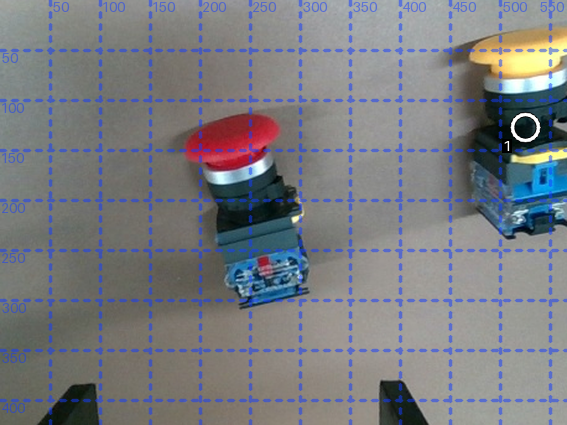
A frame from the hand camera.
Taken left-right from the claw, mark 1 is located 10.9 centimetres to the right.
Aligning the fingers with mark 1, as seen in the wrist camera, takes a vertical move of 9.1 centimetres up.
